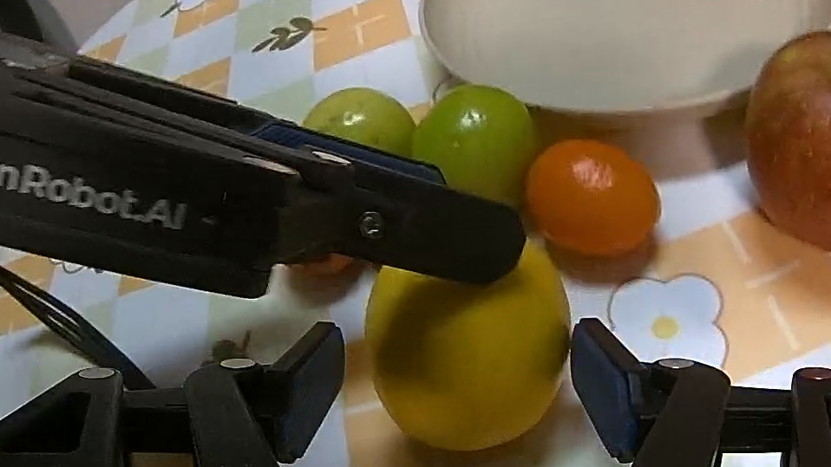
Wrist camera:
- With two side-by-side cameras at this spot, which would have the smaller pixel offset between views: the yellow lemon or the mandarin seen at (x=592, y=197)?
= the mandarin
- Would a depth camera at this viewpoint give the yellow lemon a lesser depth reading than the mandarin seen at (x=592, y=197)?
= yes
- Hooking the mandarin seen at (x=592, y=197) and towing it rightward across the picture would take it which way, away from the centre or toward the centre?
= away from the centre
